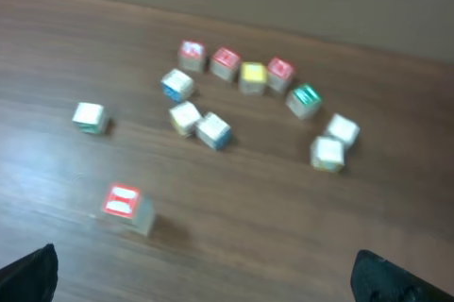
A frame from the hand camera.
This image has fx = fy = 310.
the red-lettered cube seen at (225, 62) lateral offset from jaws: Right: 27 mm.
gap fingertips the yellow-marked cube seen at (252, 77): 377 mm.
the green-marked cube seen at (303, 102) distance along gripper axis: 341 mm.
fingertip-to-blue-marked cube seen at (176, 83) lateral offset: Left: 41 mm.
vertical error from the gripper axis to the red-lettered cube seen at (225, 62), wrist view: Up: 4 mm.
the green-marked cube seen at (303, 102) L/R of the gripper: Right.
